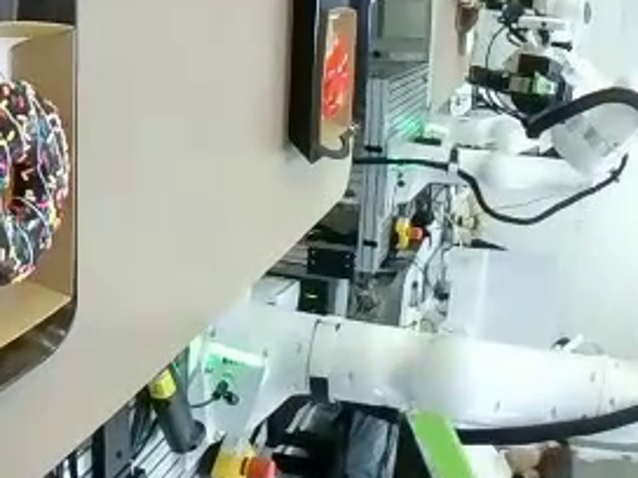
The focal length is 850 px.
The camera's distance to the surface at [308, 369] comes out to 112.9 centimetres.
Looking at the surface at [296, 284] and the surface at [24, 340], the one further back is the surface at [296, 284].
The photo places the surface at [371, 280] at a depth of 286.3 centimetres.
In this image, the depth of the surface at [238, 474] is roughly 124.2 centimetres.
